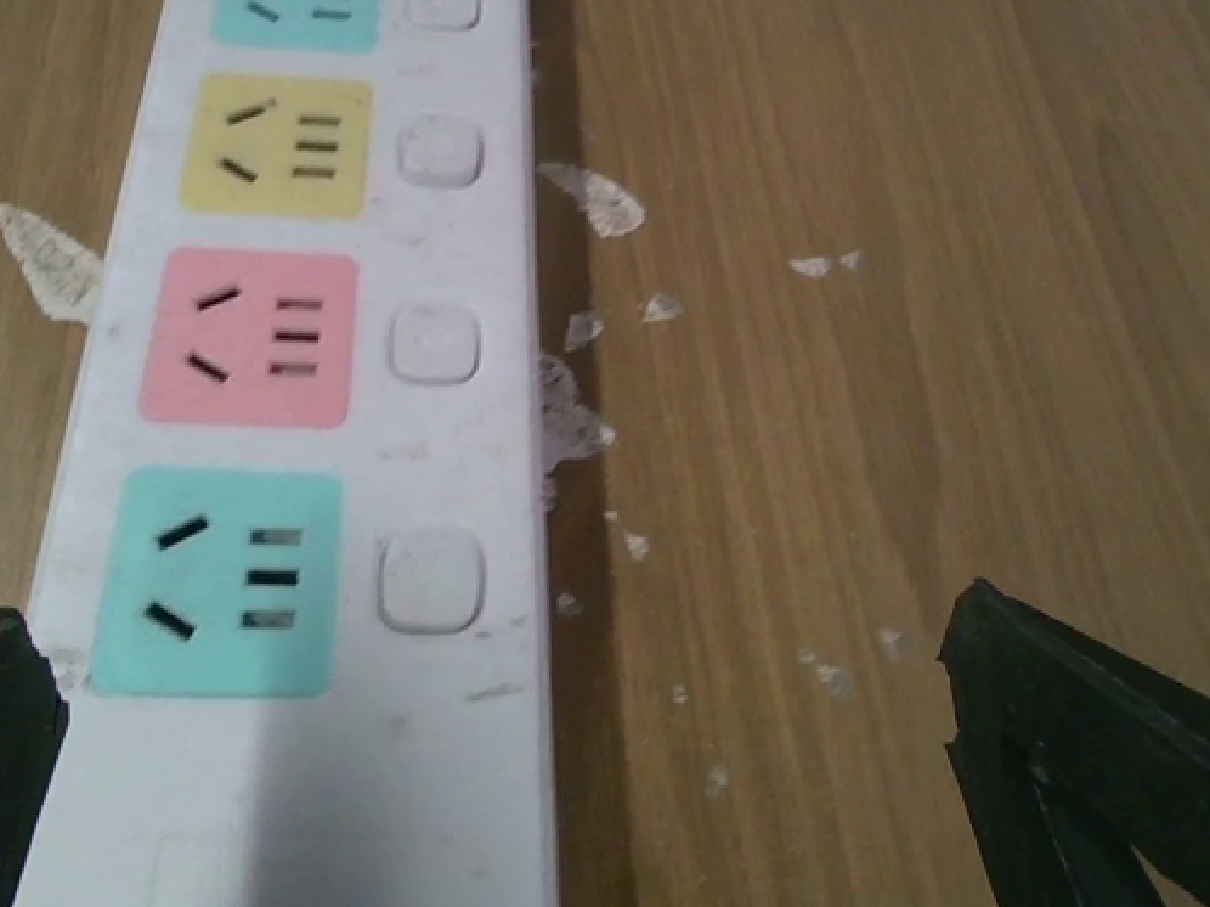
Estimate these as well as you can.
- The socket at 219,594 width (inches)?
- 1.3in.
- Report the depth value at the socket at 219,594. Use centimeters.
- 14.2cm.
